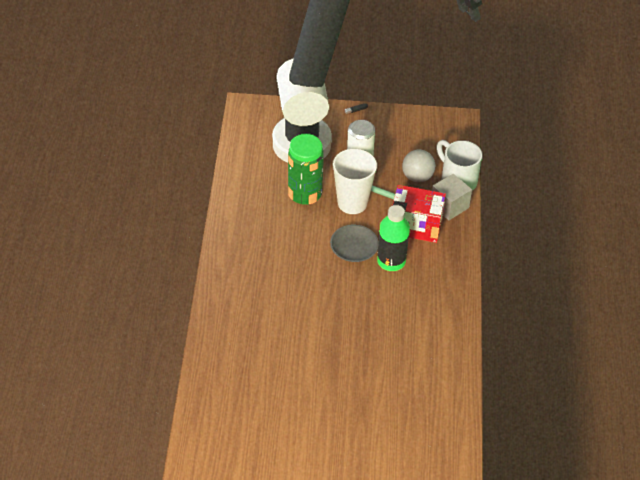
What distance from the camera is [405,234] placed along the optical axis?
2.49m

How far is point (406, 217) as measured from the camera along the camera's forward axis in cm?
257.5

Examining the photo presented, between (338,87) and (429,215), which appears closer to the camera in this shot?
(429,215)

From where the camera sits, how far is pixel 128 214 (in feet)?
11.79

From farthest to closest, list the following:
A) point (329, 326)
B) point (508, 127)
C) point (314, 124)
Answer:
point (508, 127), point (314, 124), point (329, 326)

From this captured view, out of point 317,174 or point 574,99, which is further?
point 574,99

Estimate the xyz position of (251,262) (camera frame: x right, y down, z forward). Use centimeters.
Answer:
(-13.2, 4.4, 257.0)

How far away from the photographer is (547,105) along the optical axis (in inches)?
153.55

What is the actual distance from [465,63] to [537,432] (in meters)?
1.29

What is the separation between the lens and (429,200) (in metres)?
2.58

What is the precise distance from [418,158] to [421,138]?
0.14m

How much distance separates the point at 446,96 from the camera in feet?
12.85

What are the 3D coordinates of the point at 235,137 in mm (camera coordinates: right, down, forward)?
(-177, -215, 2785)

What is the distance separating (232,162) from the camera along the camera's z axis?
2.74m

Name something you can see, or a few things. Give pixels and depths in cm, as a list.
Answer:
- box (421,211): 256.1 cm
- cup (354,179): 266.6 cm

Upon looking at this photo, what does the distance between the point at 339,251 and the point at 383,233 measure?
12.7cm

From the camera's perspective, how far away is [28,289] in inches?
134.82

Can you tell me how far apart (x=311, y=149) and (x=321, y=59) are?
0.17m
